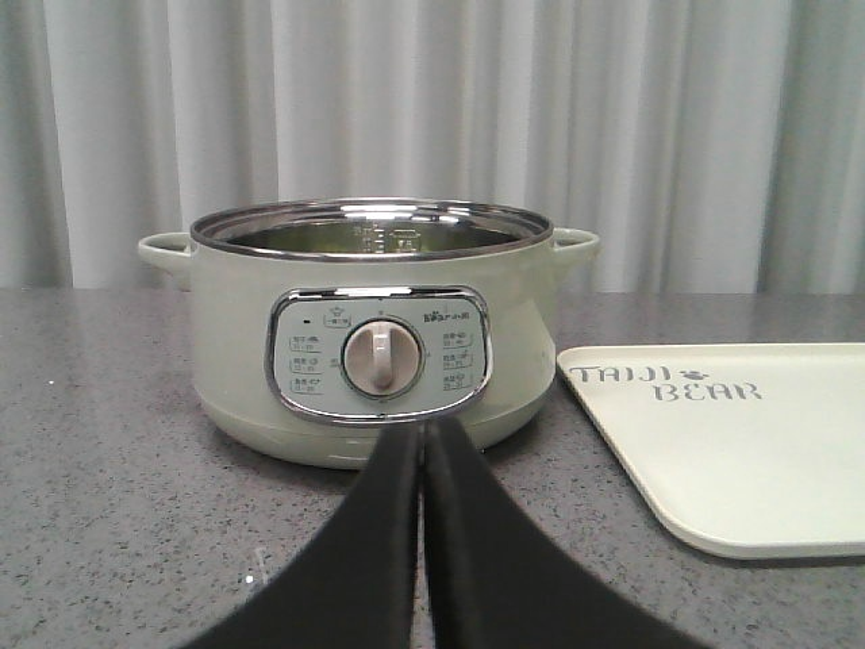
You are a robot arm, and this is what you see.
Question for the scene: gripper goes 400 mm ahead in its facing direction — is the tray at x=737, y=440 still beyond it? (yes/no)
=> no
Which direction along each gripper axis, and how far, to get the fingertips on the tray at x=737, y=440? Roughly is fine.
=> 21 cm right, 17 cm down and 26 cm forward
